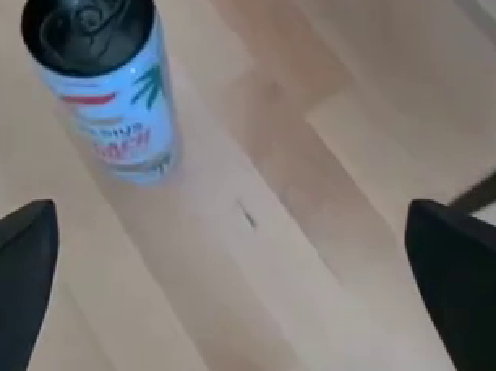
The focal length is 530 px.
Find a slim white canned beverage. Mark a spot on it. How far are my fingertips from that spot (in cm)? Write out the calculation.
Where the fingertips would meet: pixel (237, 220), depth ~ 10.9 cm
Slim white canned beverage: pixel (93, 26), depth ~ 20.8 cm
Ahead = object depth - fingertip depth = 20.8 - 10.9 = 9.9 cm
Right of the fingertips ~ -4.7 cm
Down from the fingertips ~ -6.0 cm
Distance = sqrt(ahead**2 + right**2 + down**2) = sqrt(9.9**2 + (-4.7)**2 + (-6.0)**2) = 12.5 cm
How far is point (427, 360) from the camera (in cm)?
30.0
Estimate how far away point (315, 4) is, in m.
0.388
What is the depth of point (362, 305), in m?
0.312
